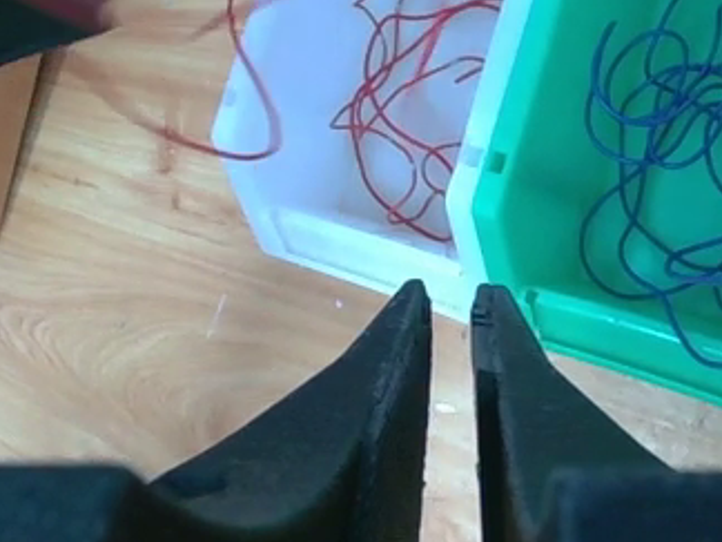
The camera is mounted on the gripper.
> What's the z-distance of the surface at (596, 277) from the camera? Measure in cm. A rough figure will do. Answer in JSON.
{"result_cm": 34}
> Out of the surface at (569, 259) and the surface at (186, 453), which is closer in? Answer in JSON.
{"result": "surface at (569, 259)"}
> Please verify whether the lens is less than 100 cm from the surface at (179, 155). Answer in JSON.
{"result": true}
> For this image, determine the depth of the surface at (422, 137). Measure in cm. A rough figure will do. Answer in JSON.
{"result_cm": 41}
